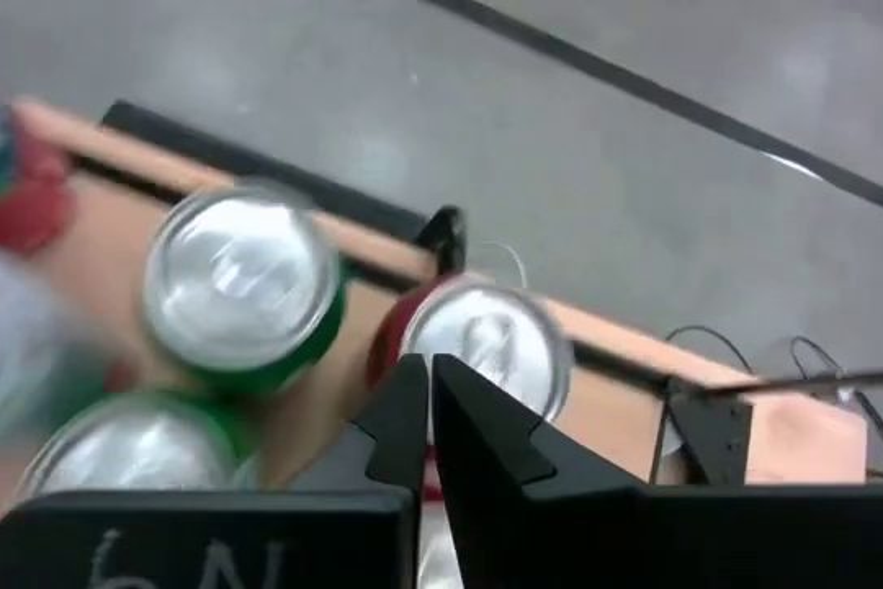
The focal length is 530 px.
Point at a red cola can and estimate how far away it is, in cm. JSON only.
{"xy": [476, 319], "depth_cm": 16.0}
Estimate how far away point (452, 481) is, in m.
0.09
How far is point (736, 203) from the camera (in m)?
1.44
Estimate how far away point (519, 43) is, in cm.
145.2
